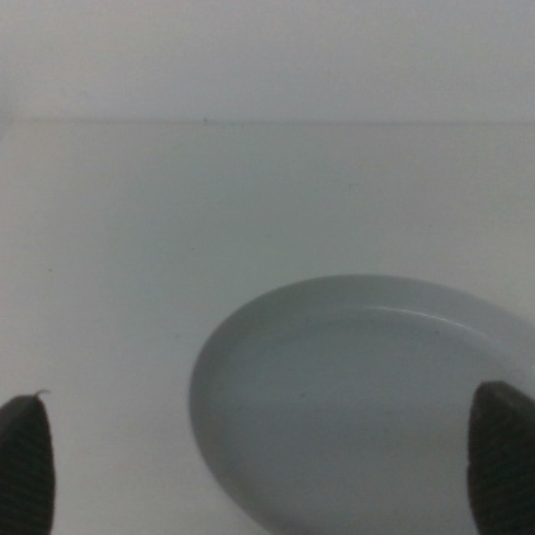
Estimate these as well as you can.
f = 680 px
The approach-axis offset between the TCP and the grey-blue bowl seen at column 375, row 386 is 18.5 cm.
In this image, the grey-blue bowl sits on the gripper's right.
